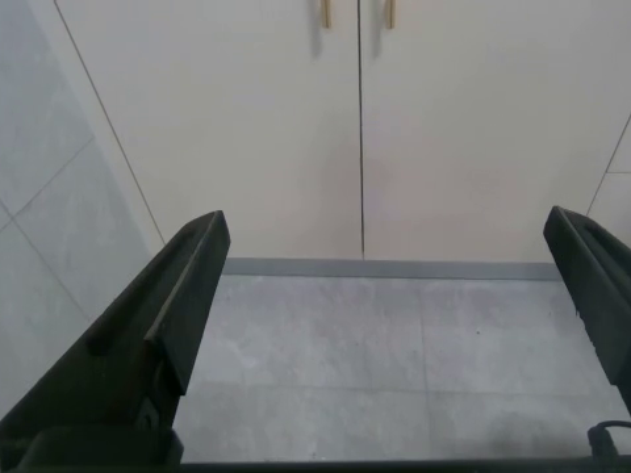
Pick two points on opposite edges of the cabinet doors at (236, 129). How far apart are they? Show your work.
True size ≈ 40.4 cm
Edges: (116, 129), (359, 129)
Size in pixels = 359 - 116 = 243 px
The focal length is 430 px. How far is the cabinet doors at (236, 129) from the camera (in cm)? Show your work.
Depth = focal length * true size / size in pixels = 430 * 40.4 / 243 = 71.5 cm
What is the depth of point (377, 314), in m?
0.962
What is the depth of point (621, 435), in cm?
76.2
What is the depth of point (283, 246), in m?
0.901
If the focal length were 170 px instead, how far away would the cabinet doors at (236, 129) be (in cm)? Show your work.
Depth = focal length * true size / size in pixels = 170 * 40.4 / 243 = 28.3 cm
